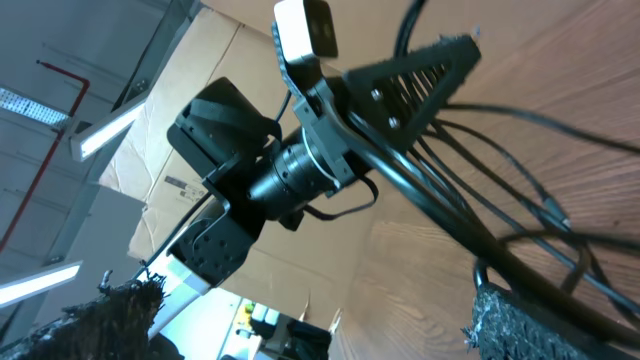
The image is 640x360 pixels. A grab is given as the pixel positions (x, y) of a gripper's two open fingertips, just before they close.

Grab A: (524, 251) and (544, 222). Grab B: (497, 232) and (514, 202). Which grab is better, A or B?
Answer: B

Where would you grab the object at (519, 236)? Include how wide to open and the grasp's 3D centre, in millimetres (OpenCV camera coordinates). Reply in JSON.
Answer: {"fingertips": [[503, 227], [514, 210]], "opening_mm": 29, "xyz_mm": [274, 59, 461]}

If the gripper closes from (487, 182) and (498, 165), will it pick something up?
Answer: Yes

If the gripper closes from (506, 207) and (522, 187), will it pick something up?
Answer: No

